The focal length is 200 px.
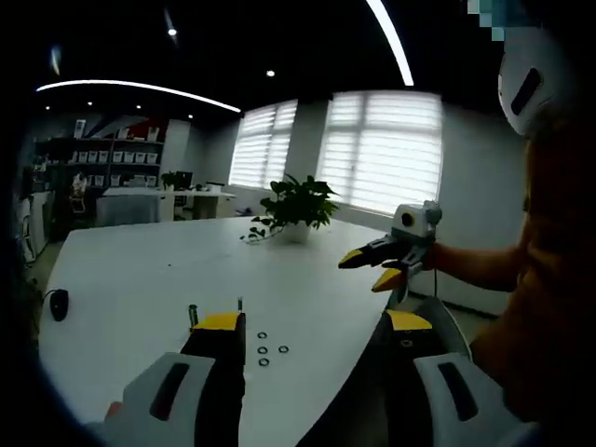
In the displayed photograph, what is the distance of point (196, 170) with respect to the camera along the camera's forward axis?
14.678 feet

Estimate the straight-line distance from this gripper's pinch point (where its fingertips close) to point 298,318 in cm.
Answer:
37.0

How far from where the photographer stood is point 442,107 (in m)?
1.786

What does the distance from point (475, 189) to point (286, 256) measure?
226.9 cm

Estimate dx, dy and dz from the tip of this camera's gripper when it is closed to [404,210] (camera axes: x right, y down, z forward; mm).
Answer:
(164, -89, 195)

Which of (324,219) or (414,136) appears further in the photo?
(414,136)

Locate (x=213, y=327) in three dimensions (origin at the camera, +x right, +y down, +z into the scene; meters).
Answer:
(-0.047, 0.050, 0.083)

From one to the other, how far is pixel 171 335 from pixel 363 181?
2.648 meters

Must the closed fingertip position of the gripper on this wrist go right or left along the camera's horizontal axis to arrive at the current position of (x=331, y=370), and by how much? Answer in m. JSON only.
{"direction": "right", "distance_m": 0.040}

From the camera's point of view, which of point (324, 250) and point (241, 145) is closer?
point (324, 250)

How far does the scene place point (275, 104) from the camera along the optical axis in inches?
137.74

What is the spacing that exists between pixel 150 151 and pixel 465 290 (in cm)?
613.9

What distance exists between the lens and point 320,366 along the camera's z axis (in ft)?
0.983

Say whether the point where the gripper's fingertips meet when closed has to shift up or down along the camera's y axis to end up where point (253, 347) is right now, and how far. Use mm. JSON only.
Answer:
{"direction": "down", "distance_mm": 168}

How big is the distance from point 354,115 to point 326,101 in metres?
0.599

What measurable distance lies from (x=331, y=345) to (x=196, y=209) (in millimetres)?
3333

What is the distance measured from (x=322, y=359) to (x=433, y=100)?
301.7cm

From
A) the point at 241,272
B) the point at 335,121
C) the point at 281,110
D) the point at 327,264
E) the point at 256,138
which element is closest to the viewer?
the point at 241,272

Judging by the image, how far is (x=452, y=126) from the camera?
5.761 feet

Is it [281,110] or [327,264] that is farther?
[281,110]

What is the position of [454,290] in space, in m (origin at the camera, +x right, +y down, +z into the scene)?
(1.759, 0.728, 1.788)

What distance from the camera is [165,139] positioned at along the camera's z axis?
3.416 meters

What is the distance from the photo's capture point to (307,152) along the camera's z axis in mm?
3023

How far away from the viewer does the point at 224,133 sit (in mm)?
4304

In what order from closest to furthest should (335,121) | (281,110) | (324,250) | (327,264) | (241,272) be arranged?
1. (241,272)
2. (327,264)
3. (324,250)
4. (335,121)
5. (281,110)

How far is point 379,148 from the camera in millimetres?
2388

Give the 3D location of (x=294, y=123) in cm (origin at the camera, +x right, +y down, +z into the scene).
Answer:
(-21.7, -185.9, 313.0)
